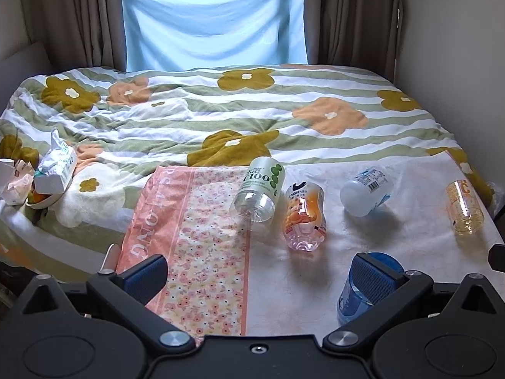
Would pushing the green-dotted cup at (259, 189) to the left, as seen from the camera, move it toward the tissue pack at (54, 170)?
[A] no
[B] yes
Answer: [B] yes
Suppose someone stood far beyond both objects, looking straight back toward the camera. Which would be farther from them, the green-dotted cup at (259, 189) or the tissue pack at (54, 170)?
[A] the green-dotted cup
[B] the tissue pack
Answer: [A] the green-dotted cup
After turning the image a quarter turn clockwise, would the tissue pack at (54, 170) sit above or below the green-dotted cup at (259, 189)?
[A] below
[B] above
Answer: [B] above
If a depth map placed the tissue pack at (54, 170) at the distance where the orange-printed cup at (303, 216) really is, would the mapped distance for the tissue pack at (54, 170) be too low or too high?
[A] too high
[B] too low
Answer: [B] too low
